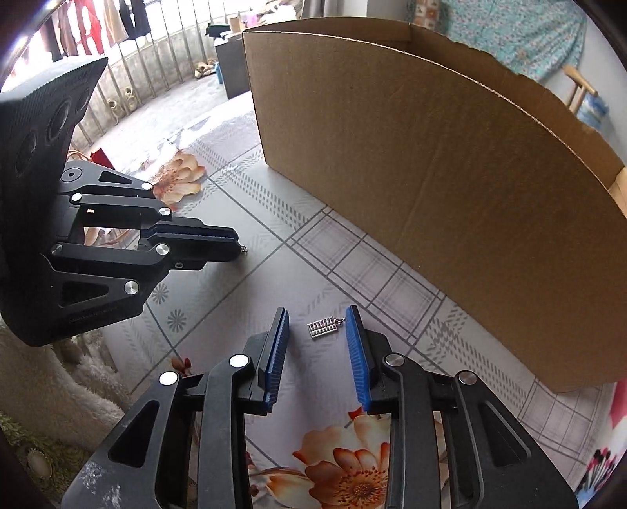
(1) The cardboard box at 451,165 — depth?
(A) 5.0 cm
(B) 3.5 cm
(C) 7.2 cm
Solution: (C) 7.2 cm
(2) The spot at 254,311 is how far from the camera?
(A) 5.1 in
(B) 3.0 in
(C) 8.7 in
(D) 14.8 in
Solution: (A) 5.1 in
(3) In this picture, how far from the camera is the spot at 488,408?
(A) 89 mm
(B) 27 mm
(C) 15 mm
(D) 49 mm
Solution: (D) 49 mm
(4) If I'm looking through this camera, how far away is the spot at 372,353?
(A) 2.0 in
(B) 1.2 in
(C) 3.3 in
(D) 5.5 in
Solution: (C) 3.3 in
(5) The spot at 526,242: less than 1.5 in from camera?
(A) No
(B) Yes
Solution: (A) No
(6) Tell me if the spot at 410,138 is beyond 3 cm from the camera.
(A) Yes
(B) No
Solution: (A) Yes
